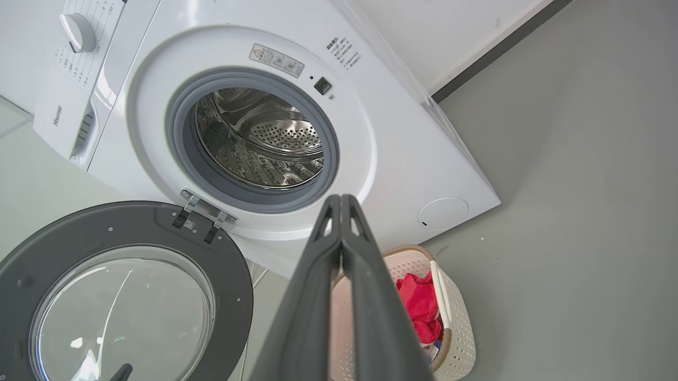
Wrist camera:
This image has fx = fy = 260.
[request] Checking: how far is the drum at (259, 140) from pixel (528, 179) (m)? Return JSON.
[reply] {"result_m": 0.794}
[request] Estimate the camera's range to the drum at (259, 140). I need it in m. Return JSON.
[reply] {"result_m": 0.913}
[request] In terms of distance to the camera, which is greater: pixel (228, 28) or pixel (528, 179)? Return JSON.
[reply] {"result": "pixel (528, 179)"}
